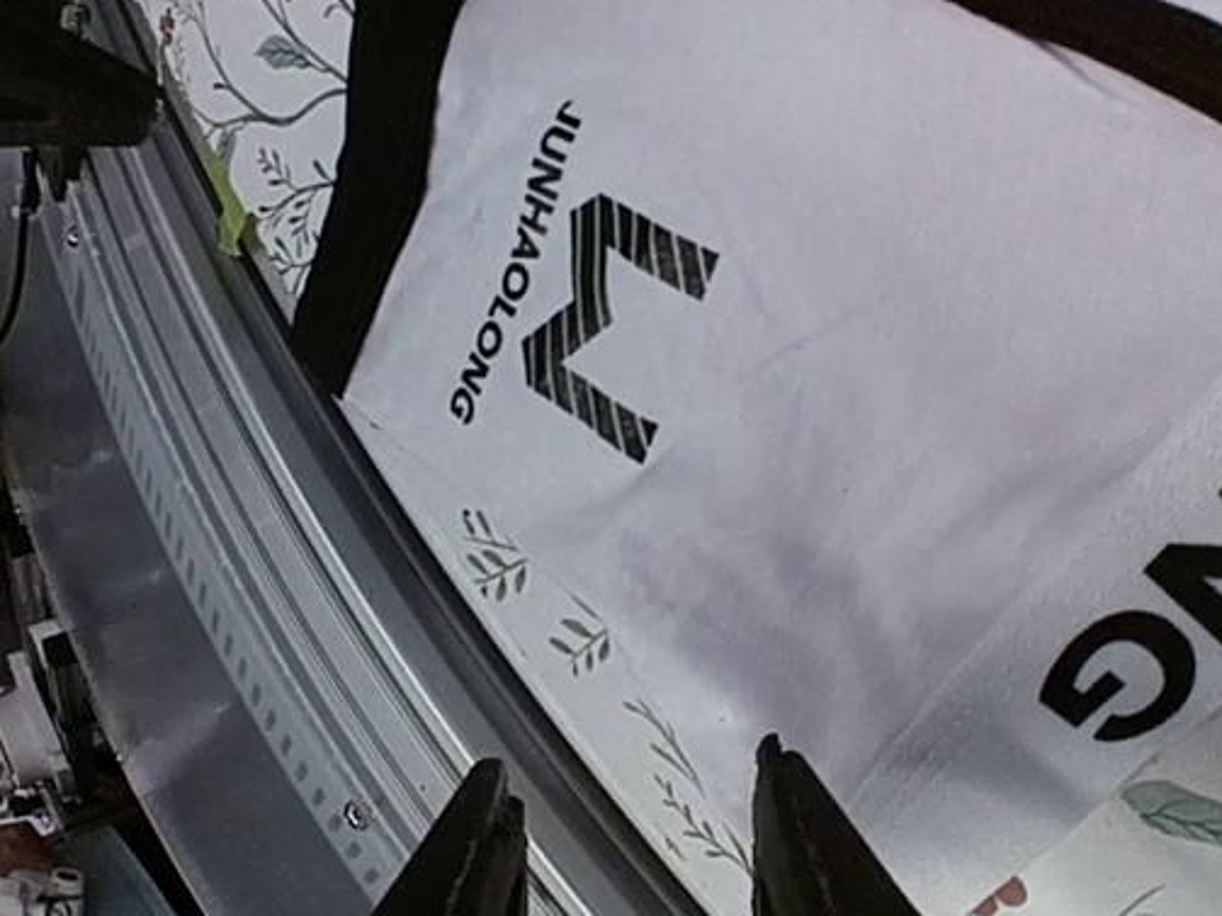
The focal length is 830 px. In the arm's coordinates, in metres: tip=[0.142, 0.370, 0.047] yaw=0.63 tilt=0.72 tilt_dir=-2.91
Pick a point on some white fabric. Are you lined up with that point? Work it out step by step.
White fabric: at (997, 261)
Where the gripper would land if it went straight down: (793, 662)
Error right in the image ≈ 0.027 m
Error up in the image ≈ 0.063 m
Image right, in the arm's axes = (cos(yaw), sin(yaw)) = (cos(0.63), sin(0.63)) = (0.808, 0.589)
Image up, in the arm's axes = (-sin(yaw), cos(yaw)) = (-0.589, 0.808)
Move = error right × image right + error up × image up = 0.027 × (0.808, 0.589) + 0.063 × (-0.589, 0.808) = (-0.015, 0.067) m
Goal = tip + move = (0.142, 0.370) + (-0.015, 0.067) = (0.127, 0.437) m
Length of the move = √((-0.015)² + 0.067²) = 0.069 m
Lined up (within 0.02 m)? 0.069 ≥ 0.02, so no
